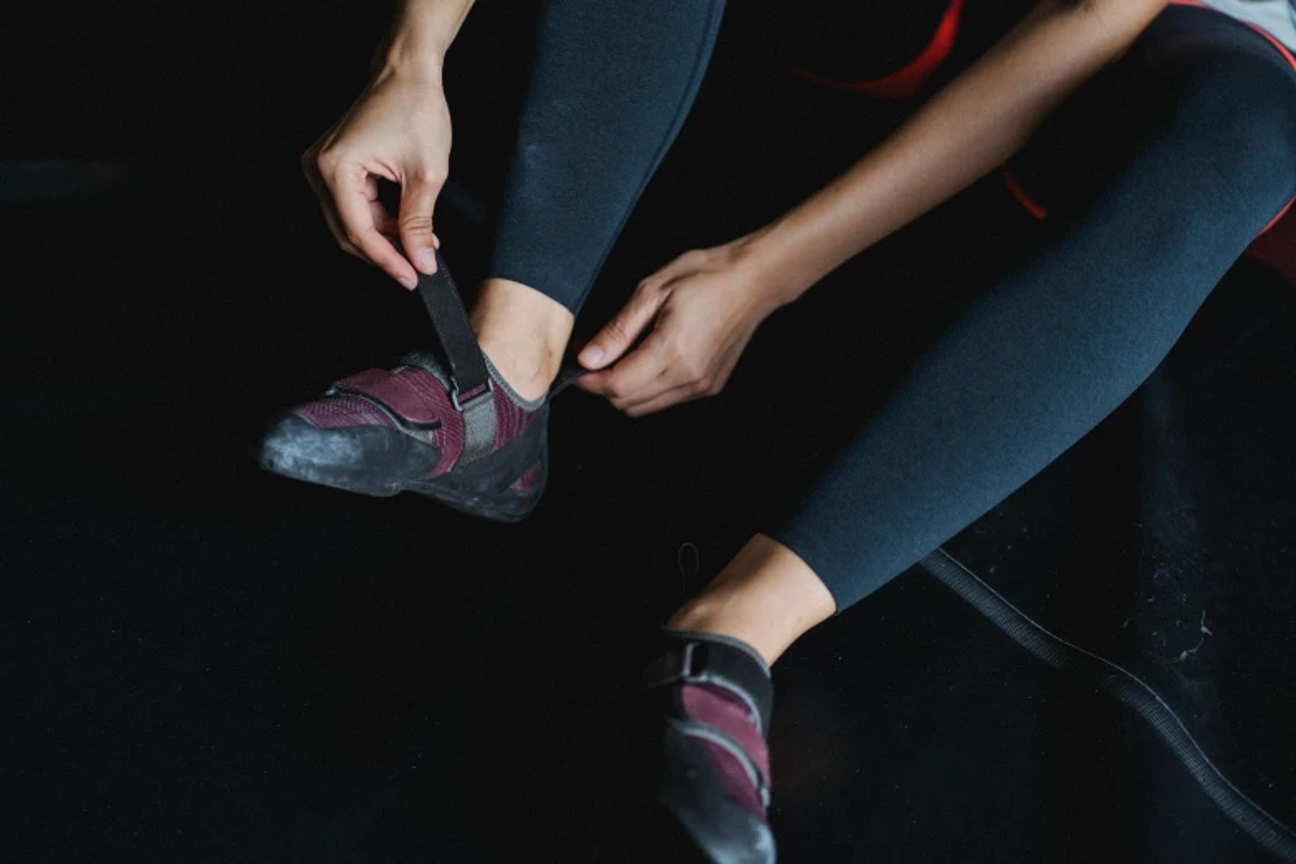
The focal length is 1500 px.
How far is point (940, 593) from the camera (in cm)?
128.8
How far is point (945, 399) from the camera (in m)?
1.035
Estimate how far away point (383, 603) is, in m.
1.238
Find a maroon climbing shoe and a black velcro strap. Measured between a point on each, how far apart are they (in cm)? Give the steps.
Maroon climbing shoe: at (426, 426), depth: about 108.6 cm
Black velcro strap: at (454, 331), depth: about 110.3 cm
Gap across the image: about 7.2 cm
Depth gap = 110.3 - 108.6 = 1.7 cm
Total distance = sqrt(gap across the image^2 + depth gap^2) = sqrt(7.2^2 + 1.7^2) = 7.4 cm
